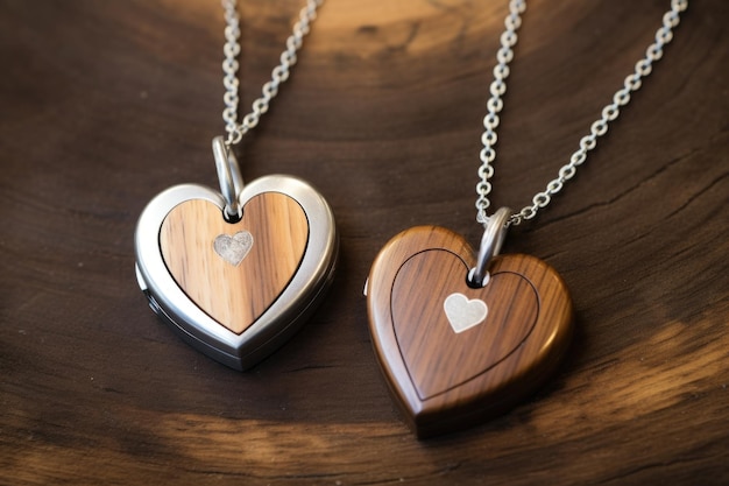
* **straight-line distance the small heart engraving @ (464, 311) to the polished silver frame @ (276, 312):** 1 in
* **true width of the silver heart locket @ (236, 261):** 1 in
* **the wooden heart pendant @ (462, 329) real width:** 1 in
